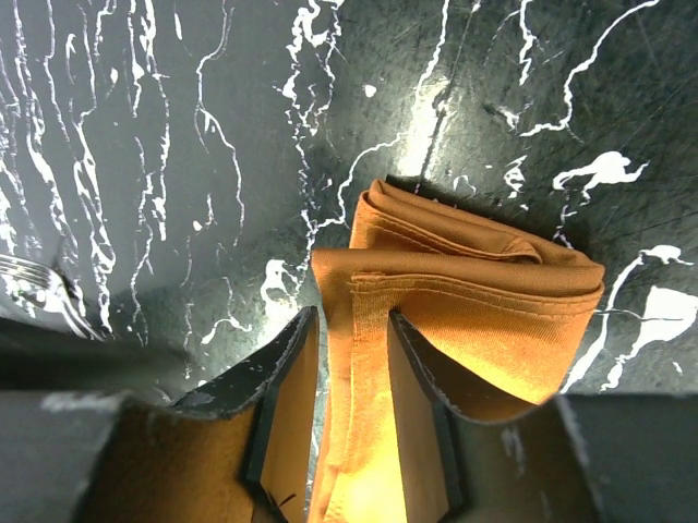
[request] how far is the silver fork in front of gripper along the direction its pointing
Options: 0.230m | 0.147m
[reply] 0.147m
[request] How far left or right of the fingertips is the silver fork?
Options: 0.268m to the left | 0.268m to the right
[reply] 0.268m to the left
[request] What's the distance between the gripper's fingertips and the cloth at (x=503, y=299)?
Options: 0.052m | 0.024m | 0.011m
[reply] 0.052m
